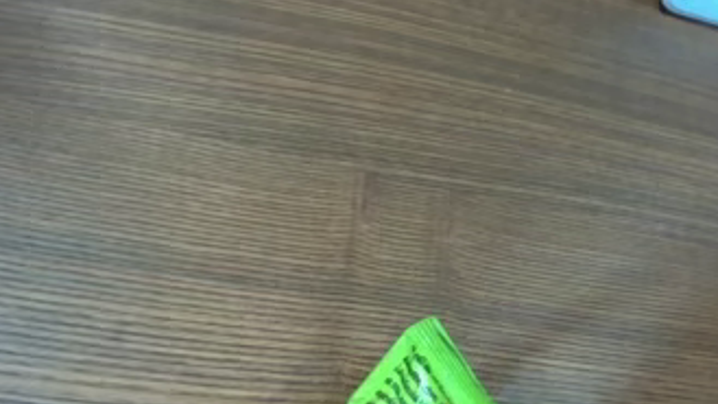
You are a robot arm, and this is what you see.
In this image, the depth of the spot at (468, 36) is roughly 30 cm.
In camera coordinates, the spot at (86, 291) has a depth of 23 cm.
Of the spot at (68, 132) and the spot at (345, 57), the one with the larger depth is the spot at (345, 57).
The z-distance from the camera to the spot at (348, 239) is 26 cm.
The real-world distance between the spot at (68, 132) and the spot at (306, 140) is approximately 8 cm.
The actual distance between the spot at (86, 291) and the spot at (348, 239) is close to 9 cm.
